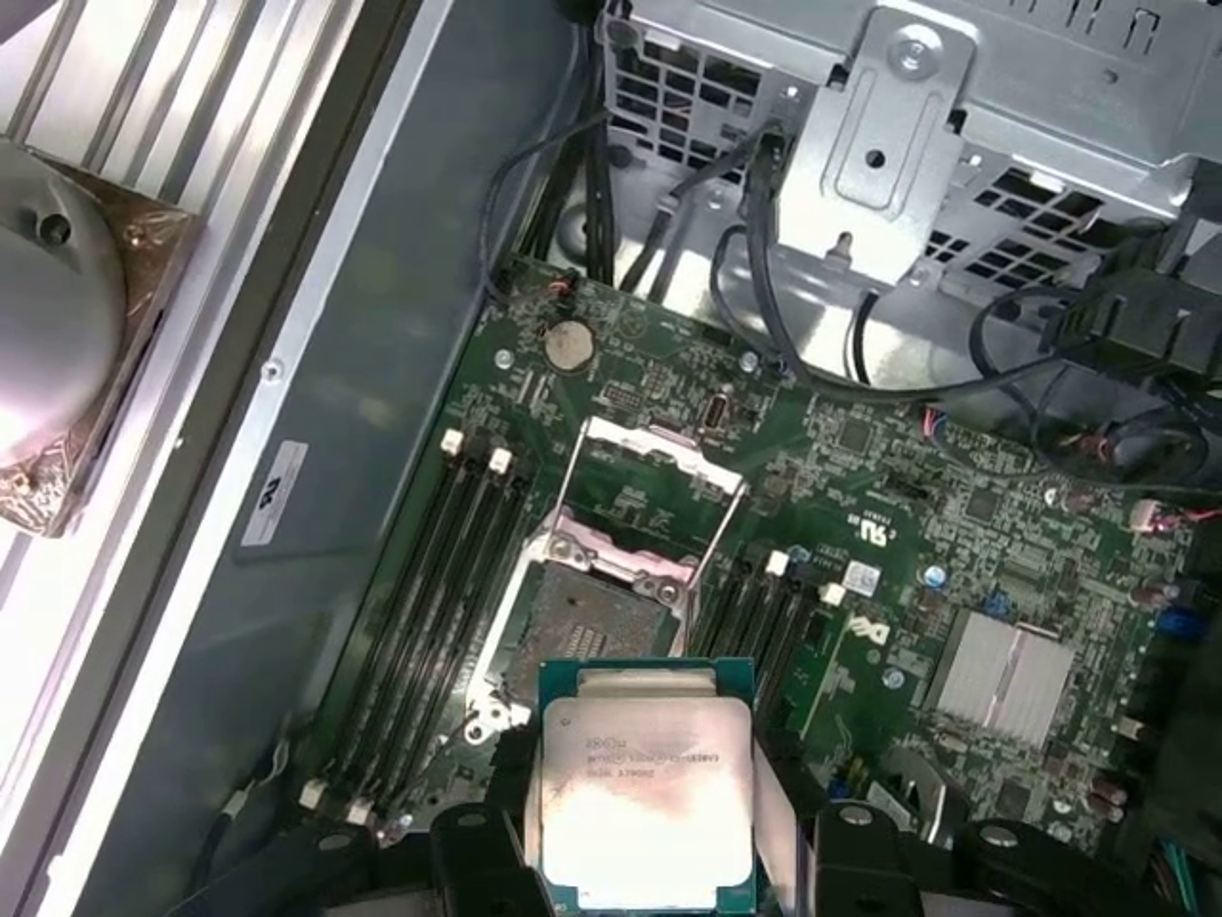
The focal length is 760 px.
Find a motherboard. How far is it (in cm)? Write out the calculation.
Pixel: (634, 488)
Edge pixels: (396, 523), (1124, 801)
Size in the image = sqrt((1124 - 396)^2 + (801 - 523)^2) = 779 px
Real size: about 30.8 cm
Depth = focal length * real size / size in the image = 760 * 30.8 / 779 = 30.0 cm
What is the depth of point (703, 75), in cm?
25.7
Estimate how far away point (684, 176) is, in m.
0.334
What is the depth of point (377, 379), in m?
0.241
